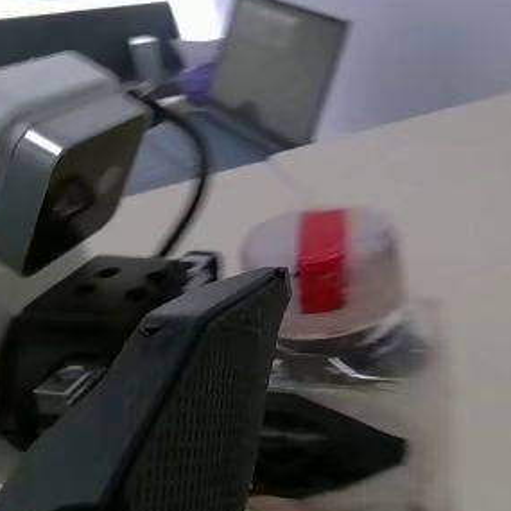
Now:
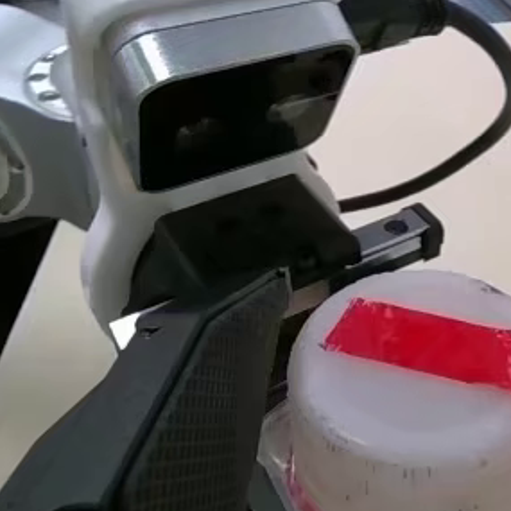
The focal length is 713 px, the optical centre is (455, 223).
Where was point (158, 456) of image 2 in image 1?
on the gripper
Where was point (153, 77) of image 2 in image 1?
moved
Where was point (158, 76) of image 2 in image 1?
moved
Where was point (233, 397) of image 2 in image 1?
on the gripper
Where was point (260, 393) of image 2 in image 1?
on the gripper
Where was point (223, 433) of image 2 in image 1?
on the gripper
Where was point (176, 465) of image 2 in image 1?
on the gripper
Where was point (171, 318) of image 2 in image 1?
on the gripper
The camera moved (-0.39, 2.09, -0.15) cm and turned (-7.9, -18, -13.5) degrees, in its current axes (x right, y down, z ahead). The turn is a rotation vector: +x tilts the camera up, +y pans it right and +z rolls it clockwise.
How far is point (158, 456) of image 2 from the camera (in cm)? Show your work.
Match in image 1: it moves with the camera, so can't triangulate
Depth by eye ≈ 6.2 cm
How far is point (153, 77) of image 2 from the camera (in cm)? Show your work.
Match in image 1: it moved, so can't triangulate
Depth by eye ≈ 10.7 cm
